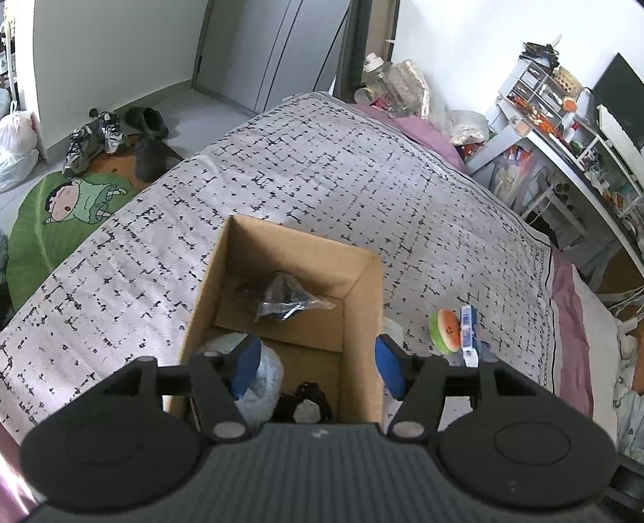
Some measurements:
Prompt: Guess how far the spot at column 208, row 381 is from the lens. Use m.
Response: 0.078 meters

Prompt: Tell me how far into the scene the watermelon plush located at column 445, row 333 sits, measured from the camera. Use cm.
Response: 34.4 centimeters

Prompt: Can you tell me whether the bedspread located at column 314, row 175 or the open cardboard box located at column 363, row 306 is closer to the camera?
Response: The open cardboard box

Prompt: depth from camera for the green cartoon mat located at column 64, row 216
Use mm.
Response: 732 millimeters

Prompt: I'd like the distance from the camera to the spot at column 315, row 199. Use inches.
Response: 18.1 inches

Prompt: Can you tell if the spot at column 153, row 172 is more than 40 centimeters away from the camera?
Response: Yes

